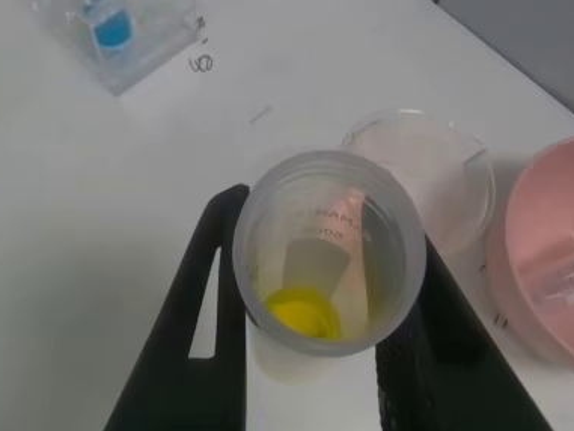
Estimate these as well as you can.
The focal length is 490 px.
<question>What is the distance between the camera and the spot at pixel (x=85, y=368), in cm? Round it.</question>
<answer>29 cm</answer>
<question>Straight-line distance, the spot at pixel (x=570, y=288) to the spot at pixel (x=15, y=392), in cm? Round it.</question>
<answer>35 cm</answer>
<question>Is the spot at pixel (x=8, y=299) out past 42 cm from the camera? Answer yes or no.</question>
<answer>No</answer>
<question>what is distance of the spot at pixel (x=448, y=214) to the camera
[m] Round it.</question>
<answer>0.35 m</answer>
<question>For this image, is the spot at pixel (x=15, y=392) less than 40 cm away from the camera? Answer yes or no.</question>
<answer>Yes</answer>
